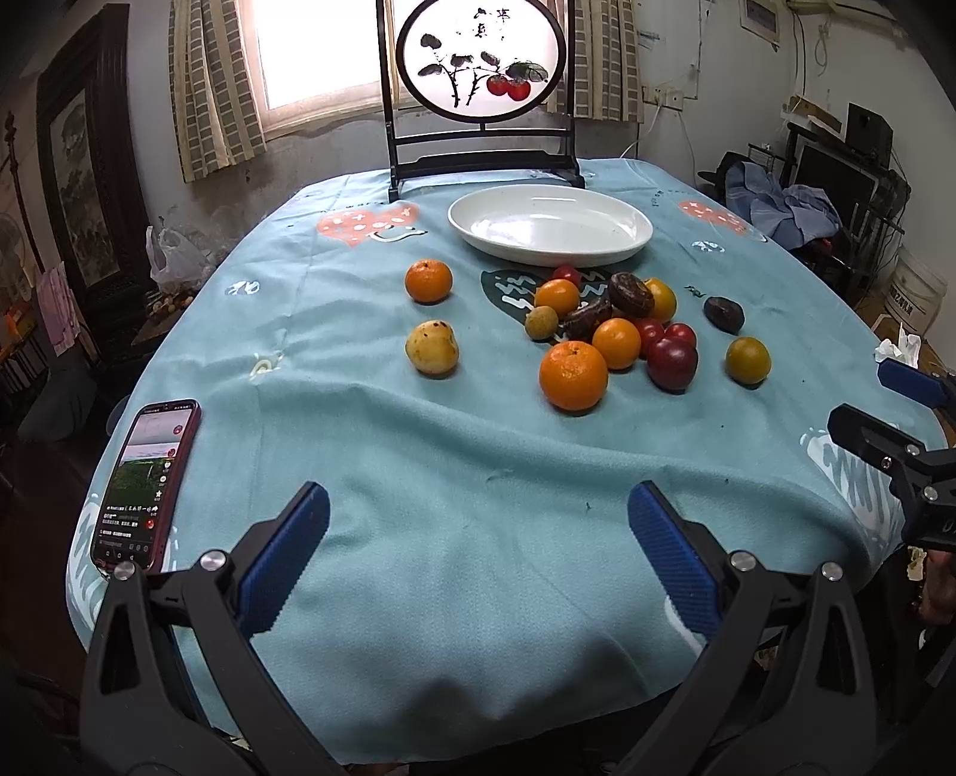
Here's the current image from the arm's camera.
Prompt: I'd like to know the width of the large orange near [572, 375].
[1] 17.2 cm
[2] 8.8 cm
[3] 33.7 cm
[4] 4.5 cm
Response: [4] 4.5 cm

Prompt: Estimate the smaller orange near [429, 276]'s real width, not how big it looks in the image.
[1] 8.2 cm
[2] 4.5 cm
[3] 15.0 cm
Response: [2] 4.5 cm

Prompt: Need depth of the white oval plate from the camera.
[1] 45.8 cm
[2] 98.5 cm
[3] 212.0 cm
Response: [1] 45.8 cm

